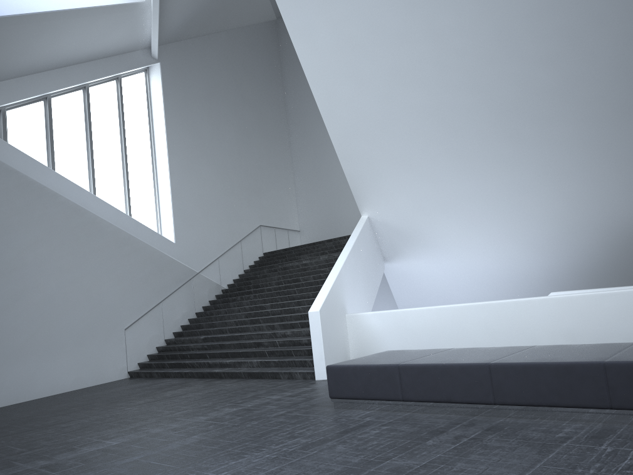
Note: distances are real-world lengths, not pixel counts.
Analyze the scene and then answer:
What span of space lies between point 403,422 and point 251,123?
18.1 meters

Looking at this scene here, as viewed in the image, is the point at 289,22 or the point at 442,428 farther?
the point at 289,22

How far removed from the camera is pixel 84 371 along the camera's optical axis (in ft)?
44.1

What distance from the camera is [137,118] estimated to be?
17.4m

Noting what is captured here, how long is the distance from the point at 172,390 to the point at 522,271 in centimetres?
913

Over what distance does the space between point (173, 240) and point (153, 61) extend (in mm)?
5695

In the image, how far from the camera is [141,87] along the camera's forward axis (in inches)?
700

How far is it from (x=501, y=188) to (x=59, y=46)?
1085 centimetres

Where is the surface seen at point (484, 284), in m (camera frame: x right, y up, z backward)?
(4.78, -1.33, -15.84)

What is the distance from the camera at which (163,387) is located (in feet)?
38.3

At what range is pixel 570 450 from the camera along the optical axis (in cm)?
450

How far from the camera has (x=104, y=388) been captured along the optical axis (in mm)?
12690

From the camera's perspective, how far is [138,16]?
15126 millimetres

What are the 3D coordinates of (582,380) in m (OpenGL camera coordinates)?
(2.54, -1.37, -5.31)

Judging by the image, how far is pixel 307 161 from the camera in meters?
24.7

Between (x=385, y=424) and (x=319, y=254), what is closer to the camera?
(x=385, y=424)

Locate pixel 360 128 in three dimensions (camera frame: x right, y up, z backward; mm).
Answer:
(1024, 2557, -13072)

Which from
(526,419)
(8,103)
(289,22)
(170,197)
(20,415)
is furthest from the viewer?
(170,197)

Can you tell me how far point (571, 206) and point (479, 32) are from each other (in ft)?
14.5

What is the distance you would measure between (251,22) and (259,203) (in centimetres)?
782

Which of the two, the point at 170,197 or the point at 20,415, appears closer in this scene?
the point at 20,415

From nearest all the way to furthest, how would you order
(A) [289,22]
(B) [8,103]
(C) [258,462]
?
(C) [258,462]
(A) [289,22]
(B) [8,103]

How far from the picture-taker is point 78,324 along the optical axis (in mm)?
13479
